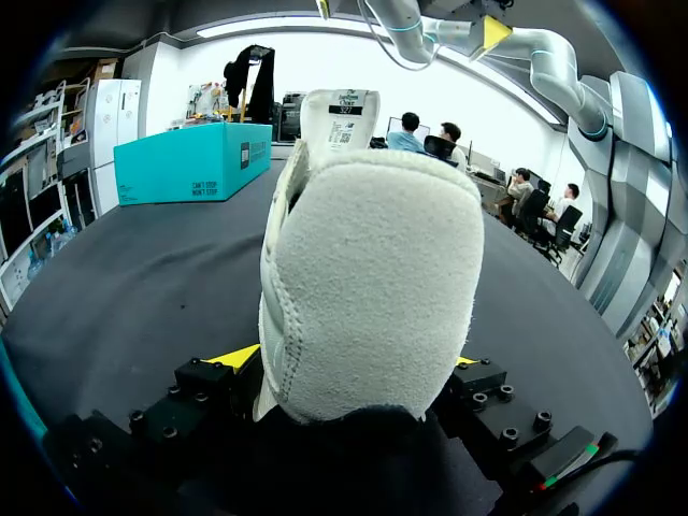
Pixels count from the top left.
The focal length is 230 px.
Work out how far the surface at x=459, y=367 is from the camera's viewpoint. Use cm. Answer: Roughly 7.3cm.
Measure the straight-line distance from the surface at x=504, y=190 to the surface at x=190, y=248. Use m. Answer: ~3.738m
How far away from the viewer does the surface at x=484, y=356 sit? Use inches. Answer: Around 5.6in.
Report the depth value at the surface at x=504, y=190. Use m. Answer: Somewhere near 2.655m.
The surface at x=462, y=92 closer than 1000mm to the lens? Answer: no
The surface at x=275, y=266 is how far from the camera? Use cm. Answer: Roughly 5.8cm from the viewpoint.
